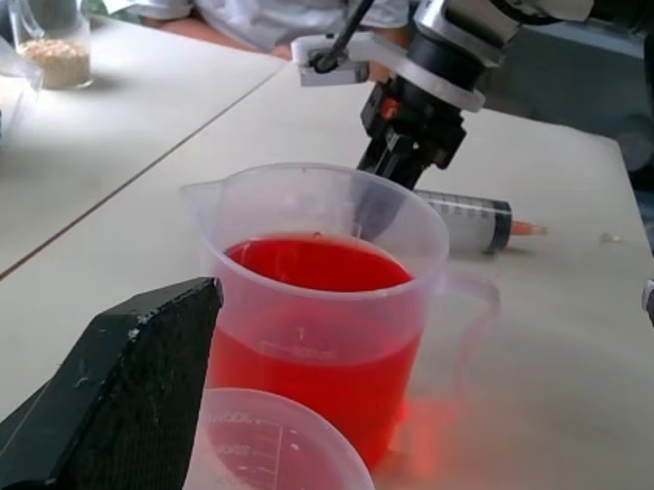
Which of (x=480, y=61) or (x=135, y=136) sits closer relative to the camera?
(x=480, y=61)

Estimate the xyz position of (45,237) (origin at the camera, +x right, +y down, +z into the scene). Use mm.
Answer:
(-162, -4, 365)

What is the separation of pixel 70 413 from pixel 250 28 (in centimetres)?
100.9

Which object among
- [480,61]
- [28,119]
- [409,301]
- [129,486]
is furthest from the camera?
[28,119]

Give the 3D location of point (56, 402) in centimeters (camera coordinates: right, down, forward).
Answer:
(-2.8, 1.6, 6.4)

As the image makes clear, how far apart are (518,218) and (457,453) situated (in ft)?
0.791

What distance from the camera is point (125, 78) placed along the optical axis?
59.3 centimetres

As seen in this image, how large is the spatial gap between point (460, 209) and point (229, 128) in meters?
0.230

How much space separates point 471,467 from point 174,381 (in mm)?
204

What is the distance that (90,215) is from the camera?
1.278 ft

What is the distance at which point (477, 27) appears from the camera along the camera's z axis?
1.081 feet

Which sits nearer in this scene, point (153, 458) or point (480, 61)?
point (153, 458)

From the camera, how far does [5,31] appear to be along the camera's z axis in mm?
592

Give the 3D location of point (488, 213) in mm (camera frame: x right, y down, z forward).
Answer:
(106, -20, 395)

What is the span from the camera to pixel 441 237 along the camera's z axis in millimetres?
229

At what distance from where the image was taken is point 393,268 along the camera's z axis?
0.810 feet

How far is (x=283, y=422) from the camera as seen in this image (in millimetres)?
180

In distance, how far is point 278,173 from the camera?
259 mm

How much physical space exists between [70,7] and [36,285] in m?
0.301

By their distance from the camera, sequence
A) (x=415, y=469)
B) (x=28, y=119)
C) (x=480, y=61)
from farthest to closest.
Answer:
(x=28, y=119) → (x=480, y=61) → (x=415, y=469)

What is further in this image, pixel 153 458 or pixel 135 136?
pixel 135 136

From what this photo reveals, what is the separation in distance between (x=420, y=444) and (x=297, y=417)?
4.19 inches

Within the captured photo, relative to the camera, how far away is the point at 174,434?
8.1cm
